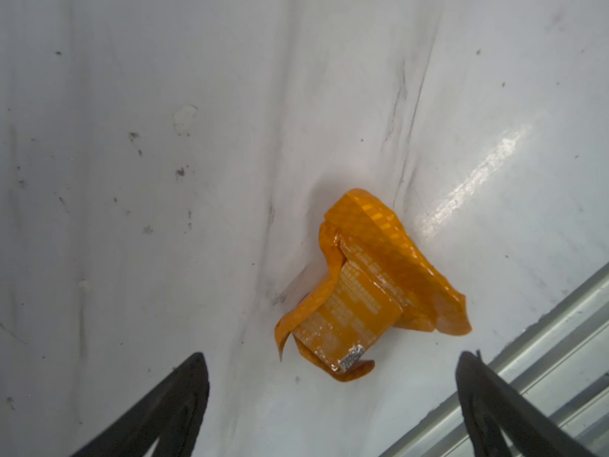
Along the line the hand is pointing, how far ahead of the fingertips does the aluminium rail @ <604, 336> lie? Answer in inches. Answer in JSON.
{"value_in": 1.0}
How far left or right of the fingertips is the aluminium rail @ <604, 336>? Answer in inches. Answer in JSON. Use signs: + is left.
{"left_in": -5.2}
